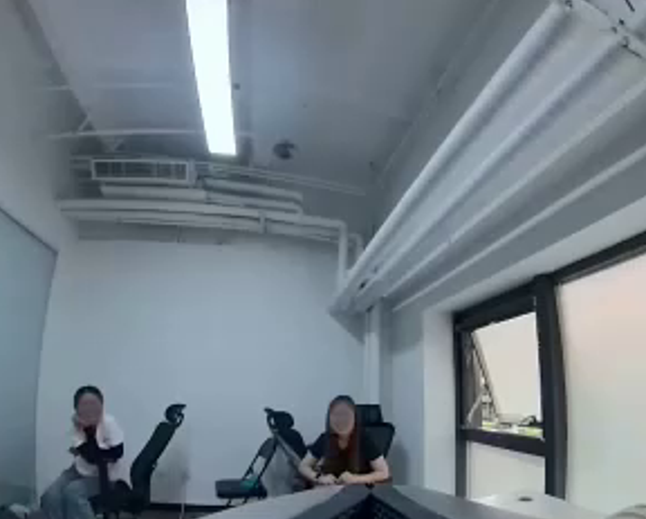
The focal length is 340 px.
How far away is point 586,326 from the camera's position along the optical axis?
4.340 feet

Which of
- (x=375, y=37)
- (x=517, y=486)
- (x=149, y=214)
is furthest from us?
(x=149, y=214)

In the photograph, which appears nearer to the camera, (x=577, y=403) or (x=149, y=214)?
(x=577, y=403)

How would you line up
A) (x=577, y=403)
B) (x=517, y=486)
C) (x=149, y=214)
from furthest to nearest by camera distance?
(x=149, y=214) → (x=517, y=486) → (x=577, y=403)

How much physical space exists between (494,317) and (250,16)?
242.9cm

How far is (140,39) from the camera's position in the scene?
2.13 meters

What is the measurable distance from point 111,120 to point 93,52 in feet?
2.34

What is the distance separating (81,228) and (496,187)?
12.520 feet

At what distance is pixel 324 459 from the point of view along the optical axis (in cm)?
191.1

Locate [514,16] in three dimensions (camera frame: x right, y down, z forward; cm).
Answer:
(88.7, -123.6, 137.3)

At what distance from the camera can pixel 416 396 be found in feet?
7.70

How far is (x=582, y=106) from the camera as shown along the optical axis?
82.9cm

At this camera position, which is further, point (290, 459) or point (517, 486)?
point (290, 459)

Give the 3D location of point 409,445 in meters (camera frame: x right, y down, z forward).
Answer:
(0.658, 1.450, 2.324)

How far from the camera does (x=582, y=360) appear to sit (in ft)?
4.30

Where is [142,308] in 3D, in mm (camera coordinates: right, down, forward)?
(-1756, 433, 3117)

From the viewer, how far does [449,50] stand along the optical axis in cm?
198.2

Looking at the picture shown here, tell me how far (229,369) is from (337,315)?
3.922ft

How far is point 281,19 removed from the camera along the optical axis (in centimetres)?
195.0

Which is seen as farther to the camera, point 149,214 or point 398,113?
point 149,214

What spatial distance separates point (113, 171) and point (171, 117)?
30.39 inches

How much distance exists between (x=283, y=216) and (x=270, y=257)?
53.0 centimetres

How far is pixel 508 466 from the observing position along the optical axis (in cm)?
166.0
